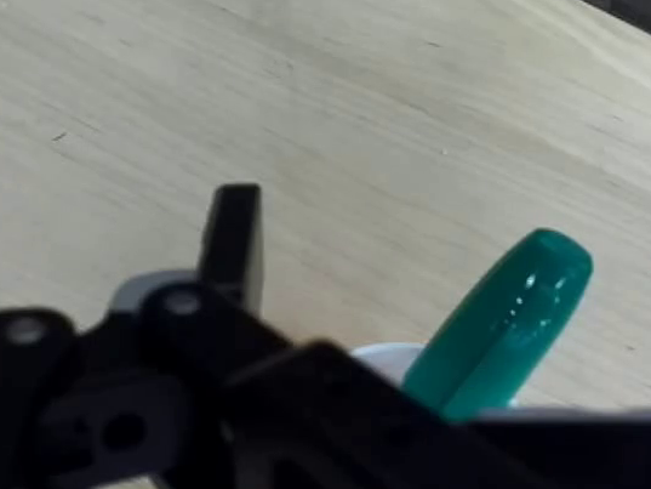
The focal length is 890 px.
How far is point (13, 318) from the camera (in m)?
0.106
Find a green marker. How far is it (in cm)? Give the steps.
Pixel: (480, 357)
Edge pixels: (465, 298), (542, 355)
Span in the image = √((542 - 465)² + (355 - 298)²) = 96 px
Actual span ≈ 1.9 cm
Depth = focal length × actual span / span in the image = 890 × 1.9 / 96 = 17.6 cm
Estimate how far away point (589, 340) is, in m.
0.306
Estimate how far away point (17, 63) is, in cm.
29.7
